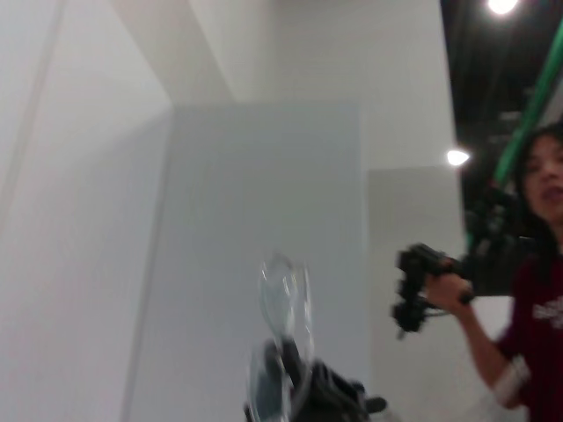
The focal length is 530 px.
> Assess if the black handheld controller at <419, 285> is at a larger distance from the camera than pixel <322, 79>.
No.
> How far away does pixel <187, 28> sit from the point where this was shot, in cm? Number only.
130.2
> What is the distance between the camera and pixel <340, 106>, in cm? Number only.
109.2
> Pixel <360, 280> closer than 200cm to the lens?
Yes.
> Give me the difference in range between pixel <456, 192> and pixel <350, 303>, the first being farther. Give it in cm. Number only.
117.5
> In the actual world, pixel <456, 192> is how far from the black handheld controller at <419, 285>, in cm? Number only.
113.8
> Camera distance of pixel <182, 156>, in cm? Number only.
106.7
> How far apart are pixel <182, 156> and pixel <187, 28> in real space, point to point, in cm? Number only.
40.8
